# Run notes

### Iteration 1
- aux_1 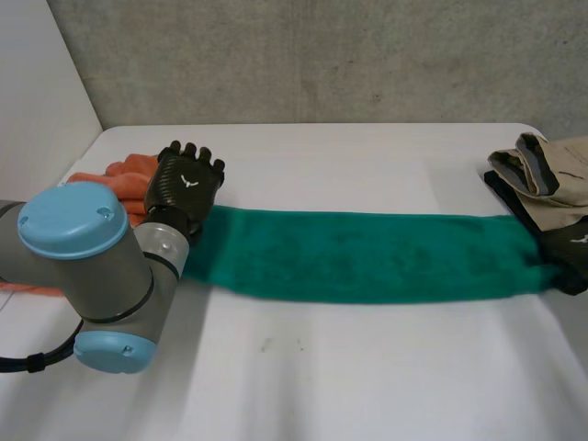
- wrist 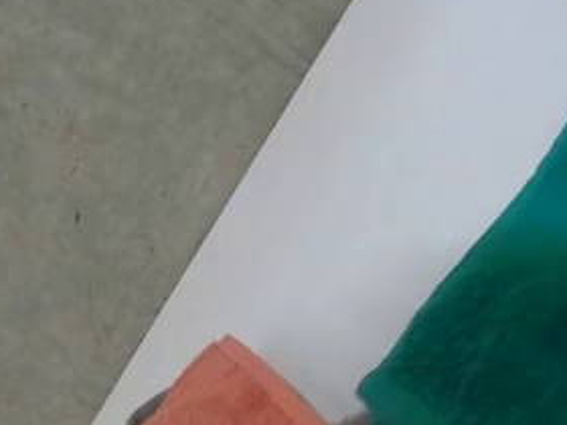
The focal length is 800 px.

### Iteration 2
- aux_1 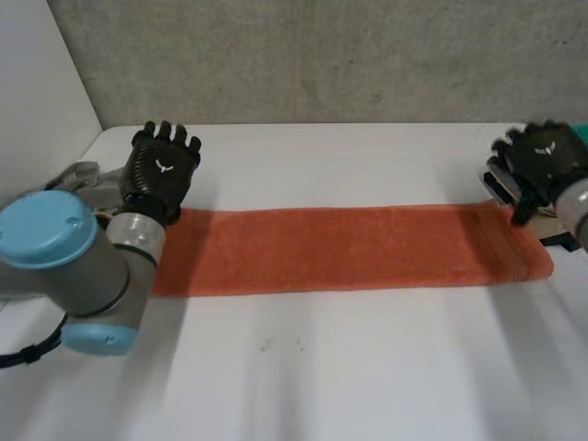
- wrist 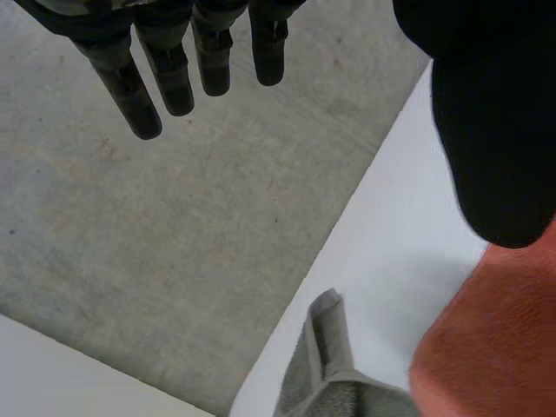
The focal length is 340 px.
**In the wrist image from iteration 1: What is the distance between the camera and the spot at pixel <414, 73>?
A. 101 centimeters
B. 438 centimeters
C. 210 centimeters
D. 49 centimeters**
D. 49 centimeters

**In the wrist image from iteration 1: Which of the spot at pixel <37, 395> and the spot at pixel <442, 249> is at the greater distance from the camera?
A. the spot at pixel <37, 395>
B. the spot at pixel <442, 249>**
A. the spot at pixel <37, 395>

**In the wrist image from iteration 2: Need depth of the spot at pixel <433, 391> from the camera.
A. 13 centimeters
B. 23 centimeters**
B. 23 centimeters

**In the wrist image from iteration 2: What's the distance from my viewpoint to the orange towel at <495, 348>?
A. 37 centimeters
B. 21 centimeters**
B. 21 centimeters

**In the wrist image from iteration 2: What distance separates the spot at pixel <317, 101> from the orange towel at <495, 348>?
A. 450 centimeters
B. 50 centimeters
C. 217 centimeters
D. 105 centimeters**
B. 50 centimeters

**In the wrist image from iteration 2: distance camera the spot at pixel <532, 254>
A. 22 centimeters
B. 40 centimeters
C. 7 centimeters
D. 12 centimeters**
A. 22 centimeters

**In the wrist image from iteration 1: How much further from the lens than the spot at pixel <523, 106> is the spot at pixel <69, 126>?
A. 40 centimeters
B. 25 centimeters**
B. 25 centimeters

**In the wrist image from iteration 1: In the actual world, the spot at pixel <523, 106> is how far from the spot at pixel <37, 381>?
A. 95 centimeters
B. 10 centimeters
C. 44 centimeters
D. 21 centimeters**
C. 44 centimeters

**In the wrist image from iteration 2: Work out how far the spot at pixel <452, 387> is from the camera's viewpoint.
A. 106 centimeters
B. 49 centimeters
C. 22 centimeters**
C. 22 centimeters

